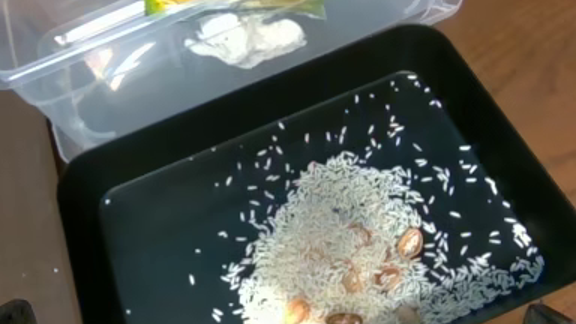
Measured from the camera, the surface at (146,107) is 34 centimeters away.
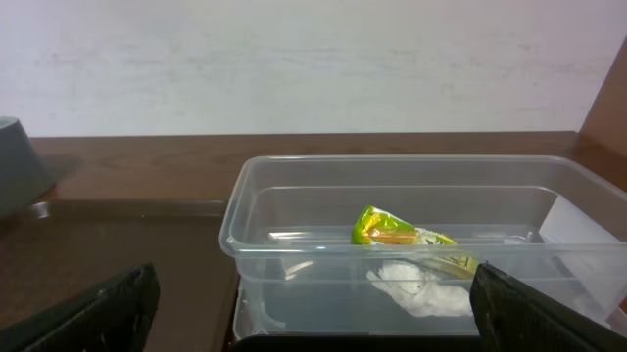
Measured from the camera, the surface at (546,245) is 21 centimeters away.
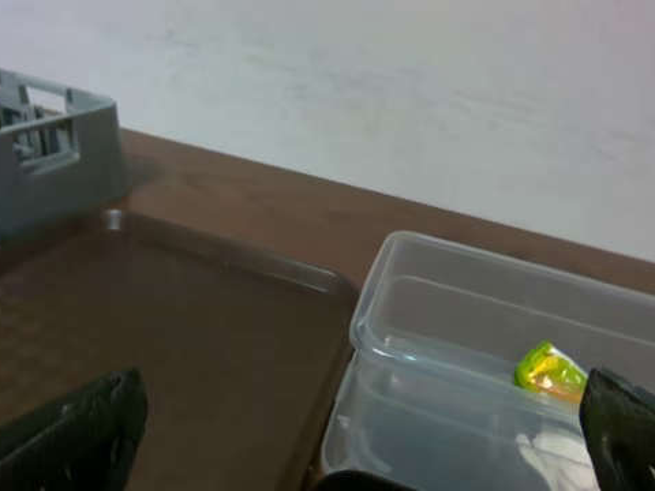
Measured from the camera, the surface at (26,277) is 37 centimeters away.
